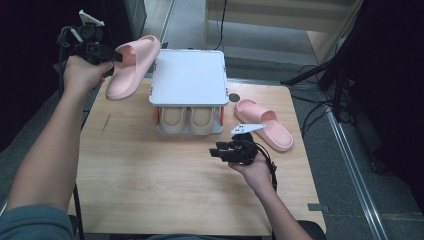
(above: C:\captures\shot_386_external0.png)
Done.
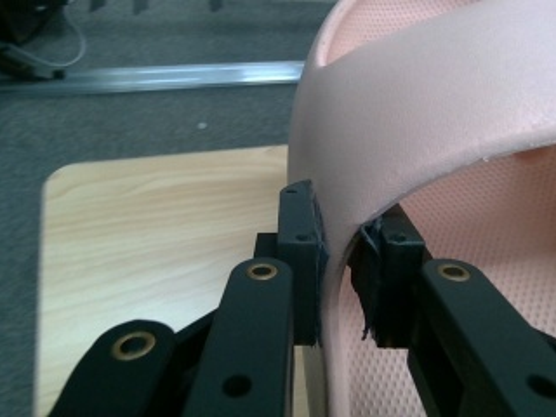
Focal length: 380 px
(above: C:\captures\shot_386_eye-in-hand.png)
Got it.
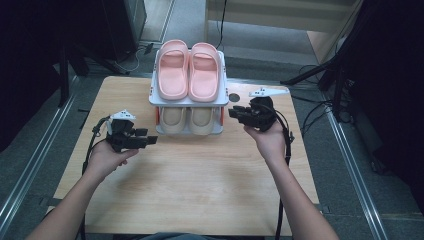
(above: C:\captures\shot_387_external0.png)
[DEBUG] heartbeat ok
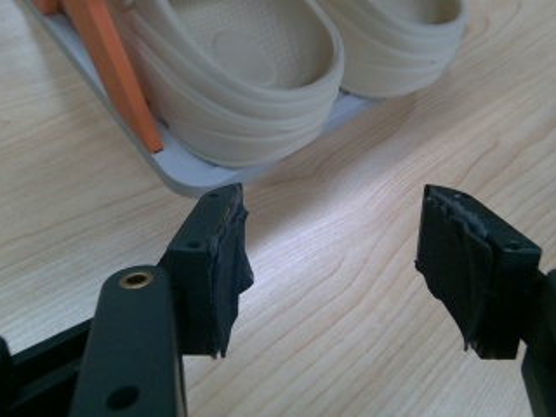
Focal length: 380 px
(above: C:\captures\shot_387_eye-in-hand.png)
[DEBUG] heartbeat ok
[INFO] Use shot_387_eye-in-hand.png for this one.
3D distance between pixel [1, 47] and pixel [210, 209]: 200 millimeters
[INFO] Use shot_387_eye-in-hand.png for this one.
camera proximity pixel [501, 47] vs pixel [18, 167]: pixel [18, 167]
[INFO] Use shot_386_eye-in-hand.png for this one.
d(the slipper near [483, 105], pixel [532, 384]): 54 millimeters
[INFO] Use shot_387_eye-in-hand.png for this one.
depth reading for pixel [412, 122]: 251 millimeters
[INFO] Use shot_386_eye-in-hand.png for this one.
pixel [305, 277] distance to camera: 81 millimeters
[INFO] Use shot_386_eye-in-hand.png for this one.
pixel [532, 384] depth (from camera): 50 millimeters
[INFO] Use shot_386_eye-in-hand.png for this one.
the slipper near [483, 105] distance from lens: 77 millimeters
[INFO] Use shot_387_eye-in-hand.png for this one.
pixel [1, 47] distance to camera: 211 millimeters
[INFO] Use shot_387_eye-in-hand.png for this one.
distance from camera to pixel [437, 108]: 263 millimeters
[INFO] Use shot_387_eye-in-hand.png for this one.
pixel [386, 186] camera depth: 221 millimeters
